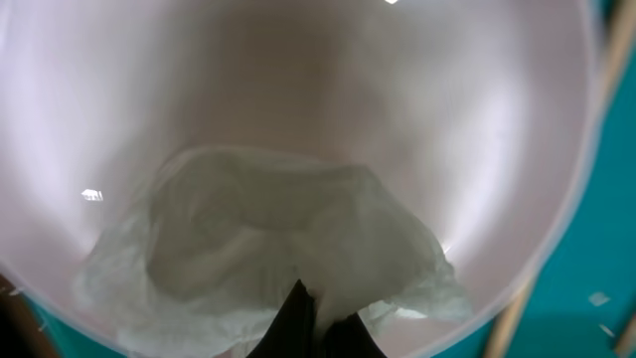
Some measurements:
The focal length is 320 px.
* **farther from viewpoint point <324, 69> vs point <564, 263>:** Point <564, 263>.
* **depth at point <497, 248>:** 4.8 in.
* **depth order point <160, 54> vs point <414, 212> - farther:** Point <414, 212>.
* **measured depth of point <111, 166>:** 4.5 in.
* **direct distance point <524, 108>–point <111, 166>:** 5.5 in.
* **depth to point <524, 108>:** 3.9 in.
